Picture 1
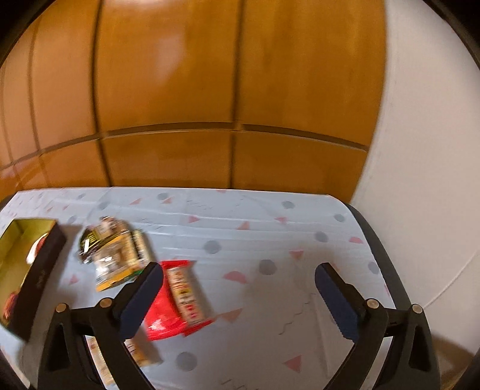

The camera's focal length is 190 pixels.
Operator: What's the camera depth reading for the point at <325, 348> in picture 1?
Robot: 0.181 m
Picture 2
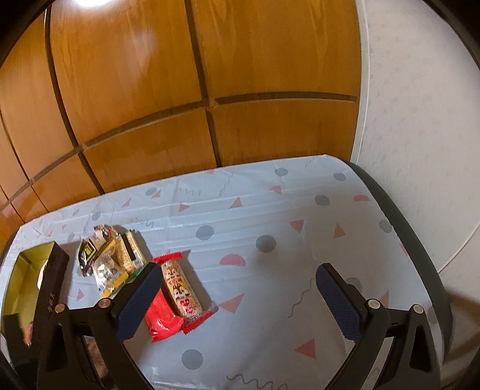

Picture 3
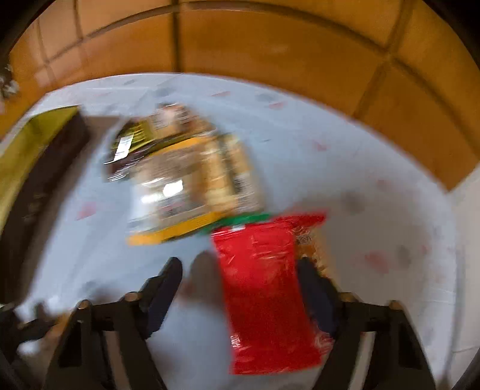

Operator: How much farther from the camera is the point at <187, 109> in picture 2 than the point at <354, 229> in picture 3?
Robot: 0.199 m
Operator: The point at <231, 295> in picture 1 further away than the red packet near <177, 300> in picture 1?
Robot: Yep
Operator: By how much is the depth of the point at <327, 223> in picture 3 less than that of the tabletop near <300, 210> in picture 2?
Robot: 0.159 m
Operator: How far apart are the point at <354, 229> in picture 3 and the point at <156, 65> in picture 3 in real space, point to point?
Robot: 0.483 m
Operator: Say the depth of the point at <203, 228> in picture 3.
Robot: 0.141 m
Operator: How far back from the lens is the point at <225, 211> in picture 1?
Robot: 0.408 m
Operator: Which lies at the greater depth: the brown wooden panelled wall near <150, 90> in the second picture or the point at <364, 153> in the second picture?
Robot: The point at <364, 153> in the second picture
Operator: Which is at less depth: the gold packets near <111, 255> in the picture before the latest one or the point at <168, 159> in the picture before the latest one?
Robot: The gold packets near <111, 255> in the picture before the latest one
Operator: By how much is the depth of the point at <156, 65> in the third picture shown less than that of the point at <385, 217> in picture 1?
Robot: 0.075 m
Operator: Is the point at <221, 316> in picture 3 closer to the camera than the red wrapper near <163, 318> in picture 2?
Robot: Yep
